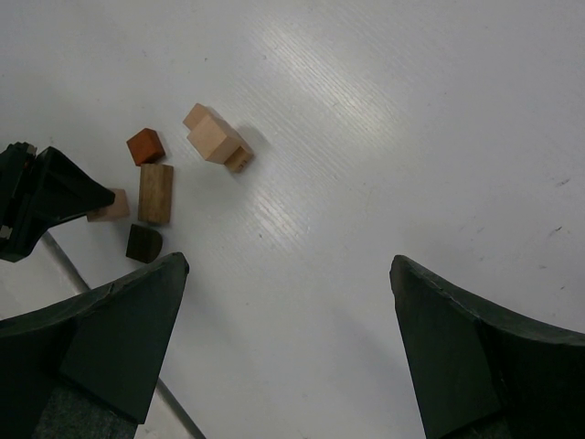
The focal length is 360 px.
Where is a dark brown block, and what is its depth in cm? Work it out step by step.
Location: (144, 241)
Edges: (139, 261), (148, 228)
Size in the image = sqrt((148 - 139)**2 + (261 - 228)**2) = 34 px
Real size ~ 3.6 cm
Depth = focal length * real size / size in the image = 360 * 3.6 / 34 = 38.1 cm
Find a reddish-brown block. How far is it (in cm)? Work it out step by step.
Location: (144, 146)
Edges: (139, 131), (151, 162)
Size in the image = sqrt((151 - 139)**2 + (162 - 131)**2) = 33 px
Real size ~ 3.4 cm
Depth = focal length * real size / size in the image = 360 * 3.4 / 33 = 37.1 cm
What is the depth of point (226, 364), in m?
0.357
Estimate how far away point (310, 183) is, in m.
0.325
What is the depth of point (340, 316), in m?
0.320
